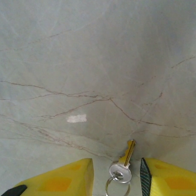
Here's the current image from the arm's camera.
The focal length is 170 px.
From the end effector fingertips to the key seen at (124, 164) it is 0.5 cm.
